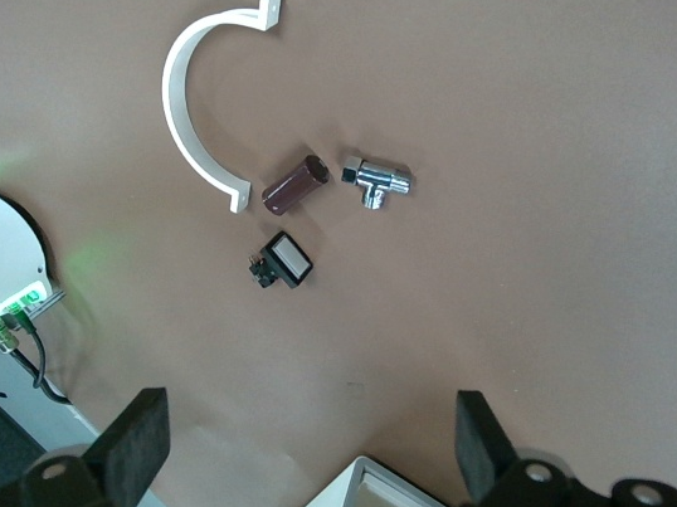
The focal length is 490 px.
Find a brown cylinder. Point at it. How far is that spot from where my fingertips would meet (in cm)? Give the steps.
Where the fingertips would meet: pixel (311, 417), depth ≈ 16.4 cm
Brown cylinder: pixel (308, 174), depth ≈ 42.4 cm
Forward = object depth - fingertip depth = 42.4 - 16.4 = 26.0 cm
Right of the fingertips ≈ -1.9 cm
Down from the fingertips ≈ -11.3 cm
Distance = √(forward² + right² + down²) = √(26.0² + (-1.9)² + (-11.3)²) = 28.4 cm
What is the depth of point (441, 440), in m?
0.559
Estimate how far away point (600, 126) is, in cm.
35.7
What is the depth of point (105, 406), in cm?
75.5
